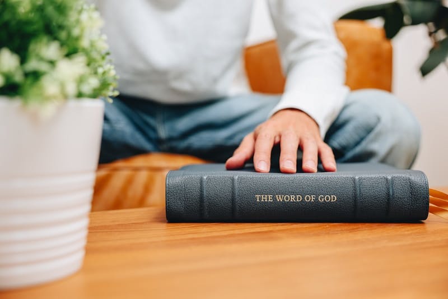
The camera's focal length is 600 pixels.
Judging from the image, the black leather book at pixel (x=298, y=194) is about 26.1 centimeters long.
